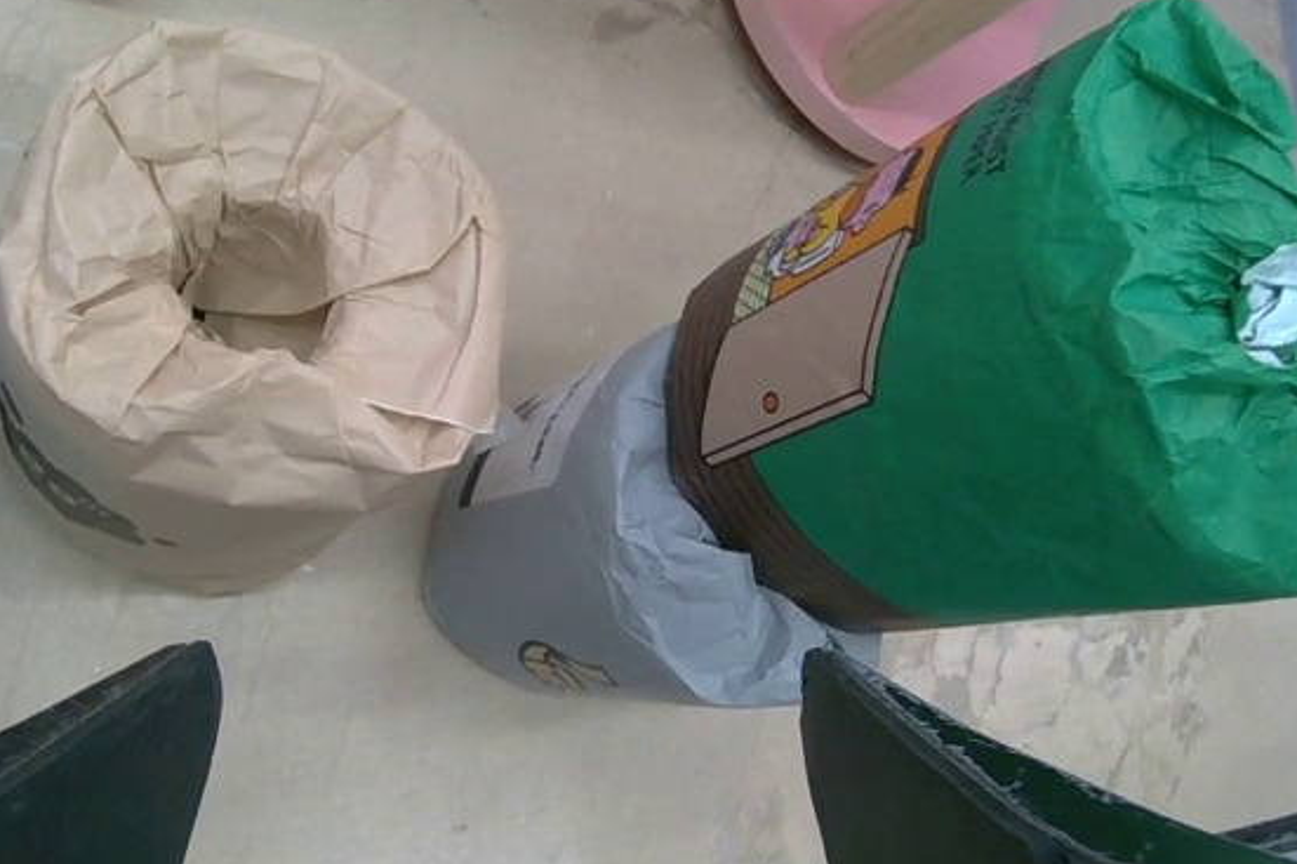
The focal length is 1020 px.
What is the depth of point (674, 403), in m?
0.26
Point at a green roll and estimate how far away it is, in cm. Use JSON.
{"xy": [1032, 415], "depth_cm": 17.5}
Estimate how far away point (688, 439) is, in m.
0.25
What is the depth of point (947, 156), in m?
0.20
